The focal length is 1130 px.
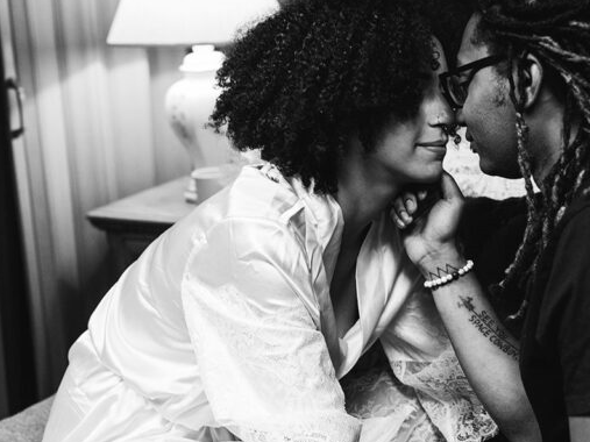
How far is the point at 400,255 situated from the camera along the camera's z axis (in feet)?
5.48

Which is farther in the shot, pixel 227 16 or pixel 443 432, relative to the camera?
pixel 227 16

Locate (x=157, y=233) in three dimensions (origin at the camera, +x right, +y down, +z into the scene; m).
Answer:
(-0.30, 0.03, 2.56)

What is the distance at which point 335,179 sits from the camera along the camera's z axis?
157 centimetres

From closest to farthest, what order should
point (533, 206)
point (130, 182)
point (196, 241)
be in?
point (533, 206)
point (196, 241)
point (130, 182)

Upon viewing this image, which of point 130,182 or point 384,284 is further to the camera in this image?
point 130,182

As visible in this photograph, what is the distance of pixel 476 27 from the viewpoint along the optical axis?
1.22m

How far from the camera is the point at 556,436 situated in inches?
43.9

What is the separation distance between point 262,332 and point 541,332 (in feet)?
1.57

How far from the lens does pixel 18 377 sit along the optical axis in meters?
2.78

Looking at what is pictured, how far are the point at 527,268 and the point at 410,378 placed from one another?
40 centimetres

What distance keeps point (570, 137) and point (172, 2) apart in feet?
4.98

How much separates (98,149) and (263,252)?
5.03ft

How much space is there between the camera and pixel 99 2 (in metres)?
2.87

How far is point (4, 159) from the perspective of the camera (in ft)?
8.70

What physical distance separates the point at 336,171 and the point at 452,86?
1.10 feet

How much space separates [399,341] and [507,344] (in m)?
0.26

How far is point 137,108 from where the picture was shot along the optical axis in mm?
3012

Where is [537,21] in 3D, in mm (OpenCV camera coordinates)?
(242, -200, 1128)

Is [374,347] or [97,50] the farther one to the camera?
[97,50]

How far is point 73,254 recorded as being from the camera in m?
2.85

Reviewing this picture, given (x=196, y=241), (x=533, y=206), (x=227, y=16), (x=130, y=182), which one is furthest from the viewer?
(x=130, y=182)

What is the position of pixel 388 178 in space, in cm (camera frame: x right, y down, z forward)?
(13, -6, 158)
